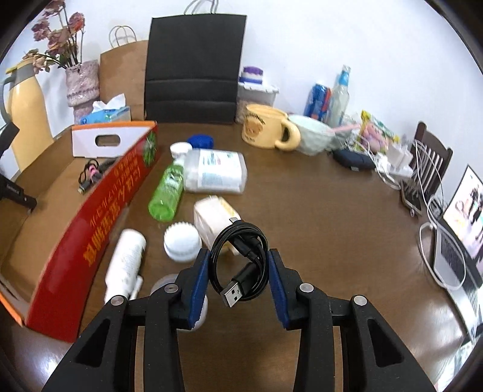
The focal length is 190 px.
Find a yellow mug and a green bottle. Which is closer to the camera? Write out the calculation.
Yellow mug: at (265, 123), depth ~ 34.9 cm
Green bottle: at (163, 204), depth ~ 19.5 cm
Compare the depths: 19.5 < 34.9
Closer to the camera: green bottle
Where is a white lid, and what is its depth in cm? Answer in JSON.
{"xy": [181, 237], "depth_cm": 17.9}
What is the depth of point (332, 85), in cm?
47.6
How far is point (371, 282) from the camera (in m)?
0.17
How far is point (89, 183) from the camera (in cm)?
22.4
